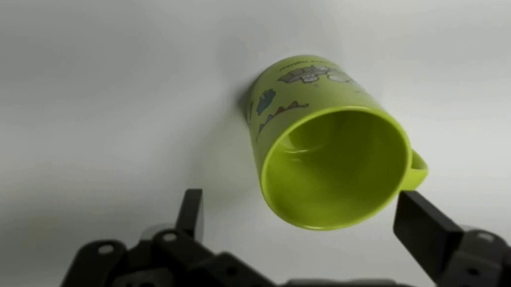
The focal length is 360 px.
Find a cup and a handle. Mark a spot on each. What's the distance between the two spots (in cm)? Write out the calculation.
Cup: at (337, 160), depth ≈ 26.3 cm
Handle: at (414, 181), depth ≈ 23.6 cm
Gap across the image ≈ 4.4 cm
Depth gap = 26.3 - 23.6 = 2.7 cm
Straight-line distance = √(gap across the image² + depth gap²) = √(4.4² + 2.7²) = 5.2 cm
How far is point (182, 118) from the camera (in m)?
0.280
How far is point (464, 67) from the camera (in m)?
0.274
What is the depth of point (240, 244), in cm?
35.7
